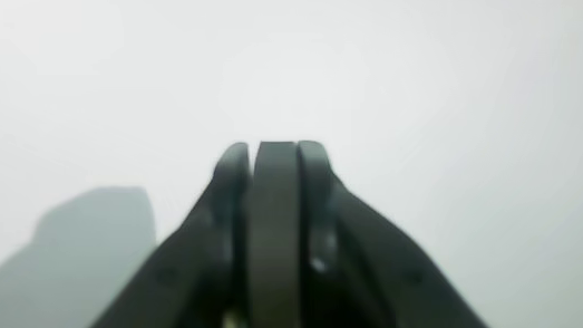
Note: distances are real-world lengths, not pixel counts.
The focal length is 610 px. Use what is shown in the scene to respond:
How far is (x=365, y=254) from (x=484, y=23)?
188 millimetres

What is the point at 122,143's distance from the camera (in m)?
0.184

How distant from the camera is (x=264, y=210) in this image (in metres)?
0.094

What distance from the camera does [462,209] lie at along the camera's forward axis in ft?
0.839

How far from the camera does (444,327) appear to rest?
0.236 feet

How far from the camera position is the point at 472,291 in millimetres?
266

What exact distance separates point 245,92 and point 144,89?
33mm

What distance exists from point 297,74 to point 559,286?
7.22 inches

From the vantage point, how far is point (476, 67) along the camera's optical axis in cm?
24.8

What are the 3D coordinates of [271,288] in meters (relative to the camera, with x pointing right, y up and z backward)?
(-0.003, -0.019, -0.090)

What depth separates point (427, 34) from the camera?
0.766 feet

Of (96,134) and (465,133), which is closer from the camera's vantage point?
(96,134)

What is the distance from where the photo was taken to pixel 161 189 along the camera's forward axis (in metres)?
0.192

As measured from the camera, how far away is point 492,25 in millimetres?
248

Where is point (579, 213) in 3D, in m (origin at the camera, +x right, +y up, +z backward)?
(0.143, -0.025, -0.295)

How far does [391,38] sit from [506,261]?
0.120 metres

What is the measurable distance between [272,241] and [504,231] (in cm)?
20.6

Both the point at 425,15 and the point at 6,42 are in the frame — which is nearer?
the point at 6,42

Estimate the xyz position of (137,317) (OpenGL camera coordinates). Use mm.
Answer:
(-19, -19, -75)

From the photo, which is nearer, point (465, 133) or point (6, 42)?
point (6, 42)

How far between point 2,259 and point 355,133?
0.122m
